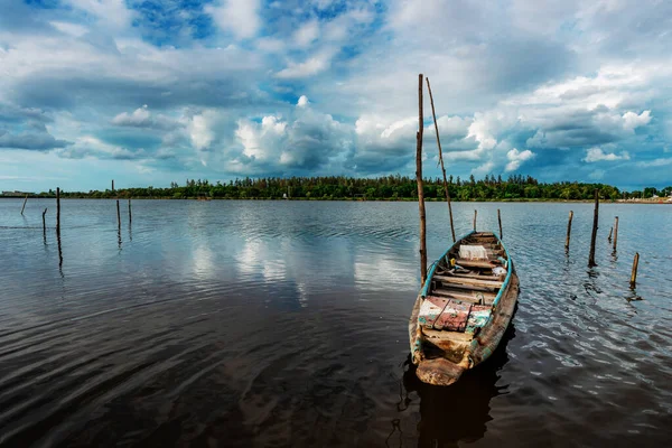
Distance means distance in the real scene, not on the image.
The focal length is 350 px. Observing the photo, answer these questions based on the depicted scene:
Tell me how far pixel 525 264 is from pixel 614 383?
50.2 feet

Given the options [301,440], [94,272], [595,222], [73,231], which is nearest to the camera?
[301,440]

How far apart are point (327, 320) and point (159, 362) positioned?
16.9ft

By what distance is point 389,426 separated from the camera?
6438 millimetres

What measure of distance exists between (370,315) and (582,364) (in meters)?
6.16

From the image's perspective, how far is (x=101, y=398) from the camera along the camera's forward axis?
7.05 meters

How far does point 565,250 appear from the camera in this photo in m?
27.8

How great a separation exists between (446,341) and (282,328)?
5.13 m

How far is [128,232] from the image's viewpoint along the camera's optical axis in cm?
3734

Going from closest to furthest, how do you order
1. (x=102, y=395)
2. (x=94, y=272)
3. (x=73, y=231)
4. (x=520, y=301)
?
(x=102, y=395) → (x=520, y=301) → (x=94, y=272) → (x=73, y=231)

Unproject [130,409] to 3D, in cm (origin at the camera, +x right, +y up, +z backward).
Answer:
(-399, -360, -672)

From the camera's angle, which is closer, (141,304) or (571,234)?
(141,304)

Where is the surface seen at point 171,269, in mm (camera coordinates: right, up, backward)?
(-9099, -2515, -19203)

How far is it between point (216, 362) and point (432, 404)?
5212 mm

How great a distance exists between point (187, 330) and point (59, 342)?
3.25 meters

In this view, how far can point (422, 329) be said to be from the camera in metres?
8.48

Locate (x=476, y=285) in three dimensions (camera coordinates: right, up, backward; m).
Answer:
(5.04, -2.19, -12.41)

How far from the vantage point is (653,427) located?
21.3ft

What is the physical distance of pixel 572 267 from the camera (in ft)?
70.5

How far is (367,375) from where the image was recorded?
8.20 meters

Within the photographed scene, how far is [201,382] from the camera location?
7723 millimetres

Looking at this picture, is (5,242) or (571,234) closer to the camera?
(5,242)
